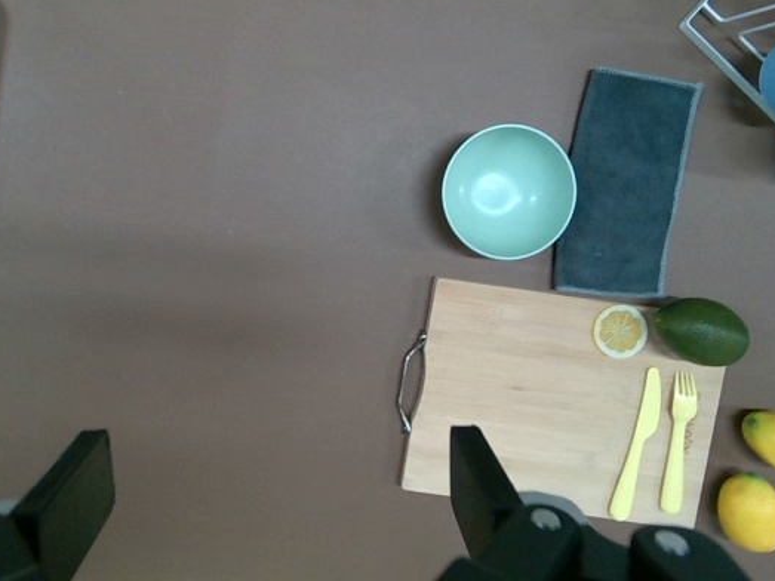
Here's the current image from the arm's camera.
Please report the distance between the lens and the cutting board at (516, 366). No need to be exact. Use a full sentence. The depth of the cutting board at (516, 366) is 0.62m.
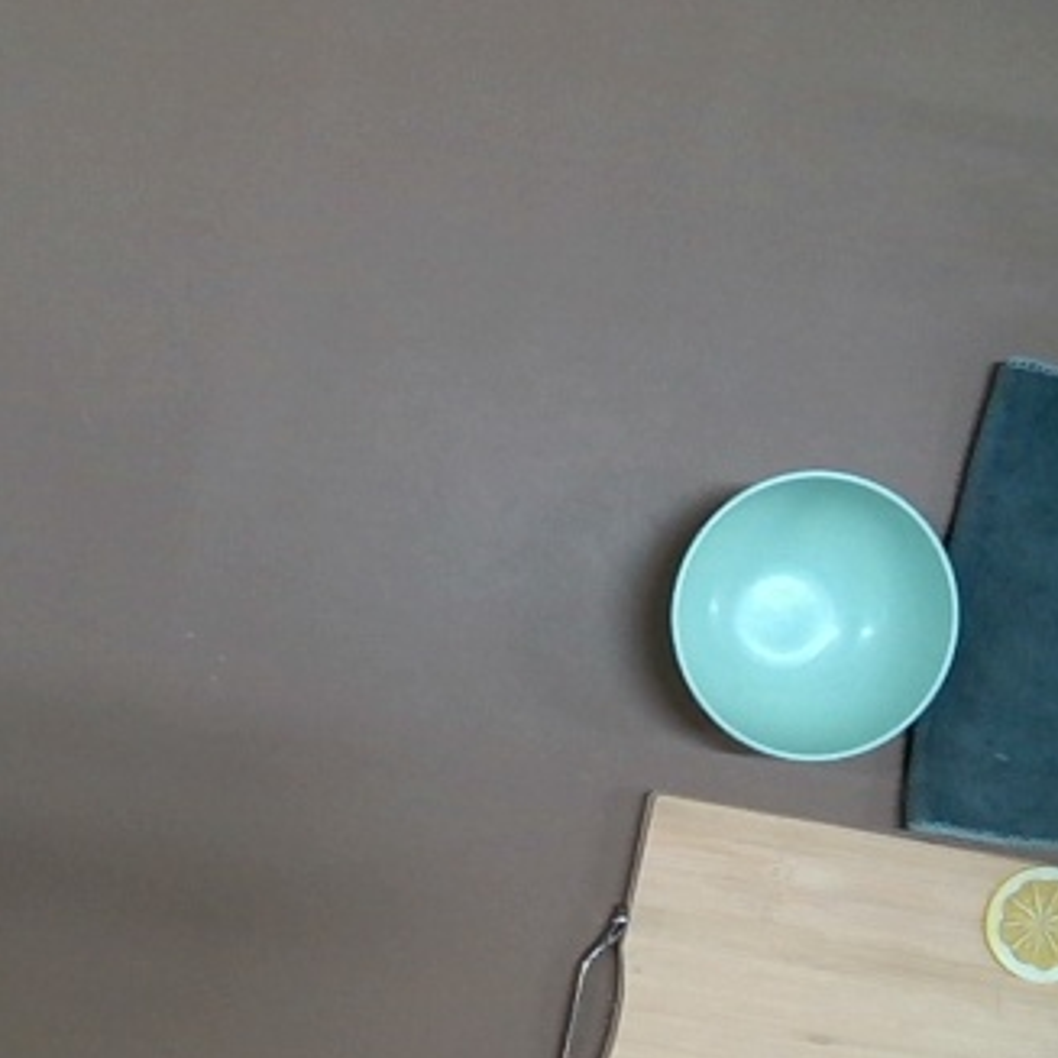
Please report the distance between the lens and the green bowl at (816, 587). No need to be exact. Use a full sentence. The depth of the green bowl at (816, 587) is 0.61m.
